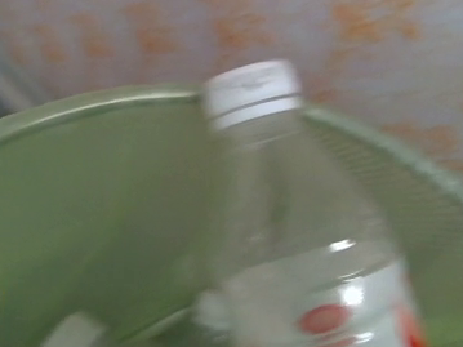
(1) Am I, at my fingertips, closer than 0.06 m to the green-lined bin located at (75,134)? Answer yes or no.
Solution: No
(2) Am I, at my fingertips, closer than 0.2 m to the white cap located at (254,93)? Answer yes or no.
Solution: Yes
